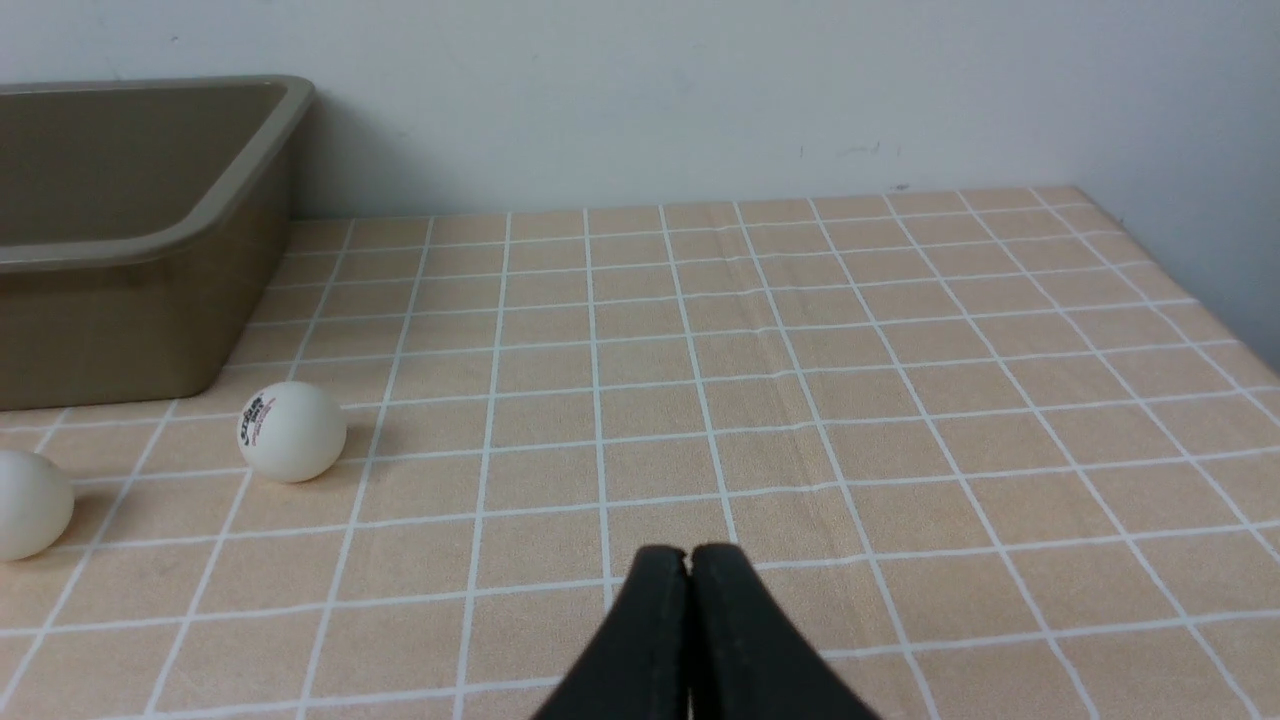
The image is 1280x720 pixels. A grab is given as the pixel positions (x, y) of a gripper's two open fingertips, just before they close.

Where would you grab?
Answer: [[226, 500], [367, 419]]

